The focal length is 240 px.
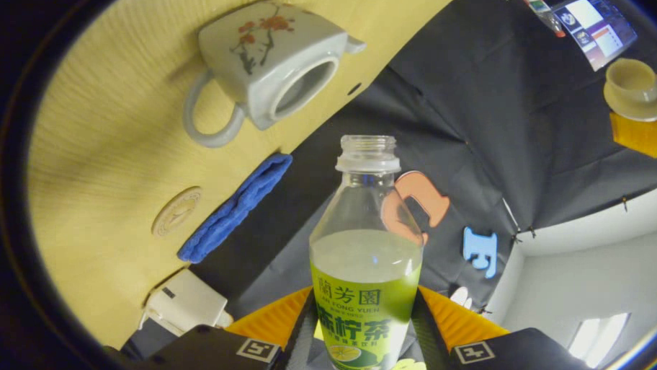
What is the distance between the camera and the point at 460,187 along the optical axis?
0.951 m

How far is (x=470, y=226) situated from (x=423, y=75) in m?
0.831

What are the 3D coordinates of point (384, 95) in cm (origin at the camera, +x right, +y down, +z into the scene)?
(21.4, -41.6, 85.5)

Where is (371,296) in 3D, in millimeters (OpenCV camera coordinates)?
(19, 61, 98)

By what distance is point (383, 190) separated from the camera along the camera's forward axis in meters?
0.114

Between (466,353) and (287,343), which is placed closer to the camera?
(466,353)

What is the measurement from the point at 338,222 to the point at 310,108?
0.391 metres

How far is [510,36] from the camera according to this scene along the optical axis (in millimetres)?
436

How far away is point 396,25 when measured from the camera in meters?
0.307

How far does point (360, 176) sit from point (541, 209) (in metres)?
1.440

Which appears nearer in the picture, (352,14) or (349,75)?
(352,14)

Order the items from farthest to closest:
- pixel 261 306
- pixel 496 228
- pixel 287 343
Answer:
pixel 496 228 → pixel 261 306 → pixel 287 343

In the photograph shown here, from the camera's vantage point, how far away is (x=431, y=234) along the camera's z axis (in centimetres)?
86.6

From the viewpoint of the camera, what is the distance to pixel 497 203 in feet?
3.464

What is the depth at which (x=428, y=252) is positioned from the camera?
2.789 ft

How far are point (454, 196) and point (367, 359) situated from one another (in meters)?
0.996

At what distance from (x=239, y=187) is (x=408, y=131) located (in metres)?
0.695

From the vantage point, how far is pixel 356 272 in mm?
100

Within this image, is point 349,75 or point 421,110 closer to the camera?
point 349,75

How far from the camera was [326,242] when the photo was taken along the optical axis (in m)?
0.113

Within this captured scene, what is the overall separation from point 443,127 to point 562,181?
698 millimetres

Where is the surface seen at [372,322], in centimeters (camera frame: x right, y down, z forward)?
(2.0, 8.3, 10.0)

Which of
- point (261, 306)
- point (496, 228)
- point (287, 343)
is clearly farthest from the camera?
point (496, 228)
